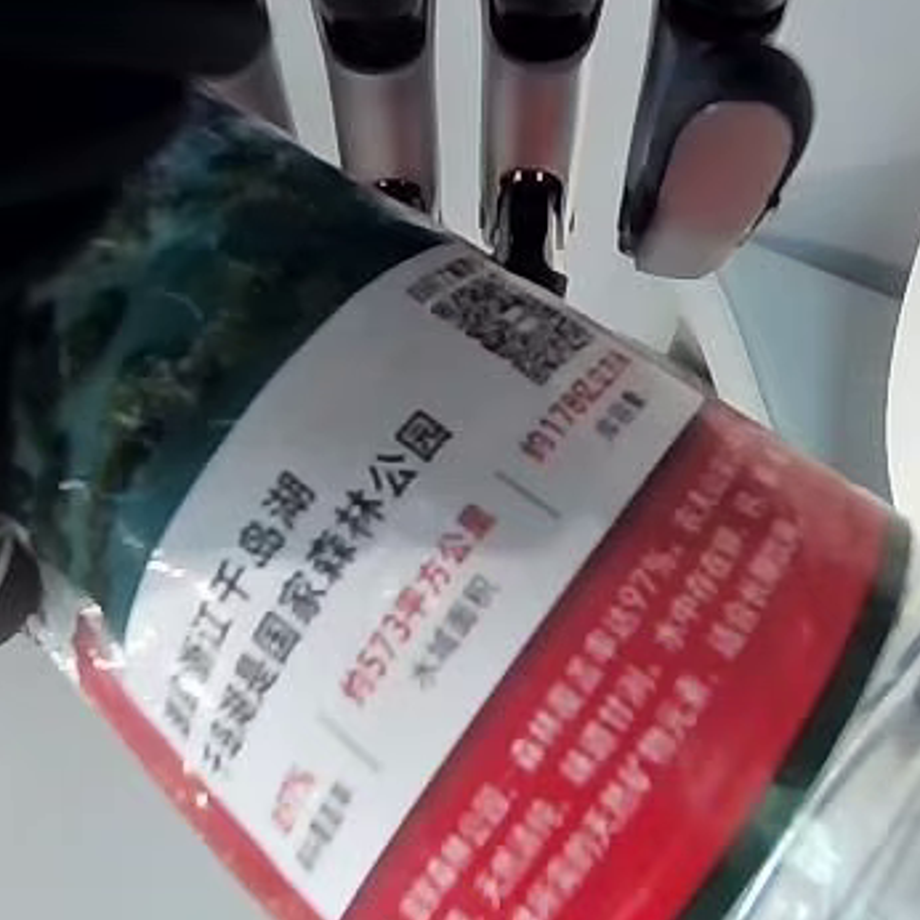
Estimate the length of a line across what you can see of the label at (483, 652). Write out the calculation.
True span ~ 5.3 cm
Opposite edges: (219, 448), (737, 848)
Span in the image = sqrt((737 - 219)**2 + (848 - 448)**2) = 654 px
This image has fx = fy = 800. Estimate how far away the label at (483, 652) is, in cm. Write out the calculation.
Distance = focal length * true span / span in the image = 800 * 5.3 / 654 = 6.5 cm
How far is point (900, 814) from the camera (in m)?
0.06
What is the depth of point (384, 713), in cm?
6.6
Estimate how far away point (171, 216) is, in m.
0.08
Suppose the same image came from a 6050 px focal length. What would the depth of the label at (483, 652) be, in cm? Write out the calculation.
Distance = focal length * true span / span in the image = 6050 * 5.3 / 654 = 49.0 cm
